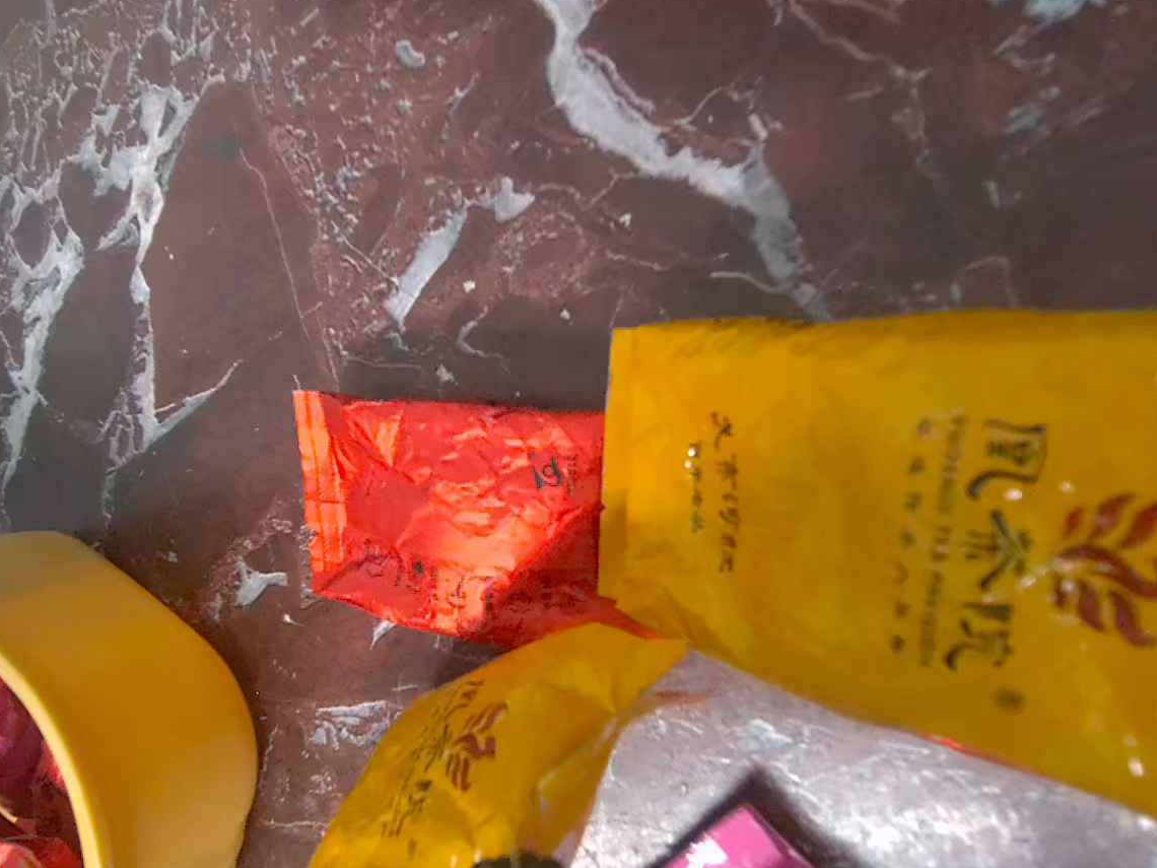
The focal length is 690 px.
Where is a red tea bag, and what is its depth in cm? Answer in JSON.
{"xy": [448, 515], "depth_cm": 15.9}
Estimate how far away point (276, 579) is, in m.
0.222
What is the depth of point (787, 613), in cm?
10.7
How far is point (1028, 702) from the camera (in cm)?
8.2
